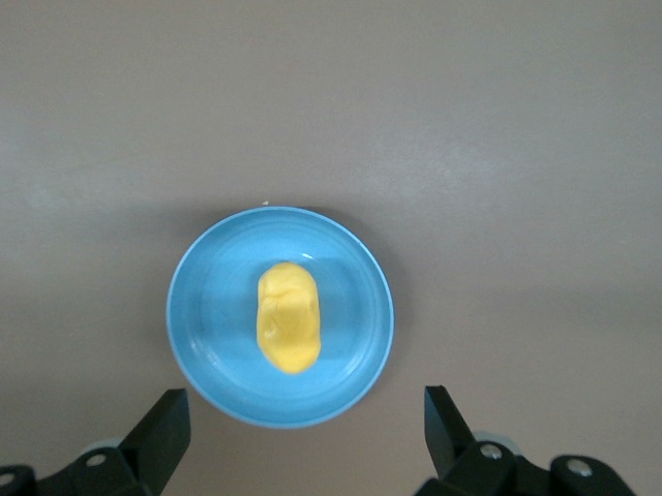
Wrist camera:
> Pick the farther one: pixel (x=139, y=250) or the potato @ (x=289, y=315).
pixel (x=139, y=250)
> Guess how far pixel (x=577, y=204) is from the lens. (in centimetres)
about 33.8cm
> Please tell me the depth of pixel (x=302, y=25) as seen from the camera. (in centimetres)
about 33.1cm
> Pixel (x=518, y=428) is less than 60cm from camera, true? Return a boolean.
true
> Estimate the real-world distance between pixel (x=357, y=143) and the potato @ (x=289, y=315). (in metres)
about 0.155m
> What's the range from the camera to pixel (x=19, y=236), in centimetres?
about 36.8cm
